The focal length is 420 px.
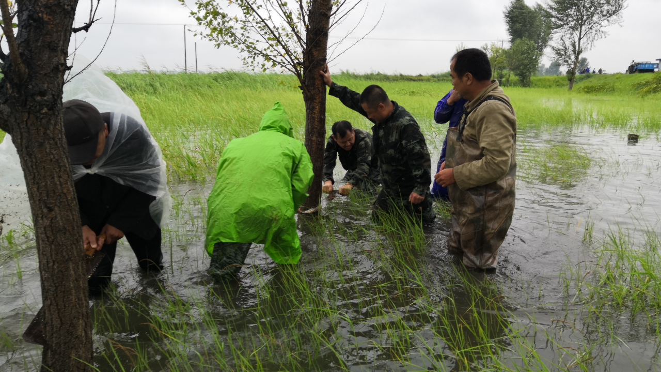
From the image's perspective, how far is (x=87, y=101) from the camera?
9.56 ft

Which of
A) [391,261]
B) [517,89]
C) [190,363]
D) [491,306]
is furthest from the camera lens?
[517,89]

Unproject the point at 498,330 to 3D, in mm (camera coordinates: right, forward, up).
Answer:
(1050, 2633, -904)

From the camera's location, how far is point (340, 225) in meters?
4.70

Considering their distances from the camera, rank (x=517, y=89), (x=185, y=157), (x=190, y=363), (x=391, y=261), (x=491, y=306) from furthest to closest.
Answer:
(x=517, y=89) > (x=185, y=157) > (x=391, y=261) > (x=491, y=306) > (x=190, y=363)

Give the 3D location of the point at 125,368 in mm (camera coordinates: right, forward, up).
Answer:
(-1140, 2340, -1016)

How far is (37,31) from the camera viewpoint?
5.50 feet

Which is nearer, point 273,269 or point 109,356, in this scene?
point 109,356

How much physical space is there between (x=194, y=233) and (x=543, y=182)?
212 inches

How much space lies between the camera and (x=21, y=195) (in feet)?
11.5

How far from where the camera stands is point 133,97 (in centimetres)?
1138

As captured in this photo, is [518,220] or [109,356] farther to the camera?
[518,220]

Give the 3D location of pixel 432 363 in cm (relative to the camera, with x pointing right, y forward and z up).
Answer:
(56, 230, -97)

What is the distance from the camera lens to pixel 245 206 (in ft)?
9.54

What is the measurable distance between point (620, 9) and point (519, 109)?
3027 centimetres

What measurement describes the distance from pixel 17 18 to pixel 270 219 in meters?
1.78

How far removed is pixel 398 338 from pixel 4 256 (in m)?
3.59

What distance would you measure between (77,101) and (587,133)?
12.8 meters

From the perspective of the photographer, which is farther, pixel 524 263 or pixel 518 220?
pixel 518 220

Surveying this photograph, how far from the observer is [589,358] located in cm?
225

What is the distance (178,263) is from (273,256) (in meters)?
1.01

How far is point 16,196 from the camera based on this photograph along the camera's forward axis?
351 cm

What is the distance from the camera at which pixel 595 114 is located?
50.9 feet
